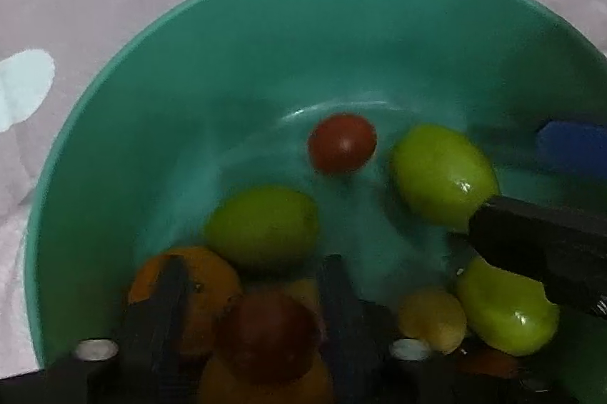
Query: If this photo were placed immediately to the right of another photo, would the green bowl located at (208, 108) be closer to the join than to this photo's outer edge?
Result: yes
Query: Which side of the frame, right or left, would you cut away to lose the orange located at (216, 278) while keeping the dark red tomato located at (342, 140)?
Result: left
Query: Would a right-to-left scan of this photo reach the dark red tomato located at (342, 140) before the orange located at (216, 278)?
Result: yes
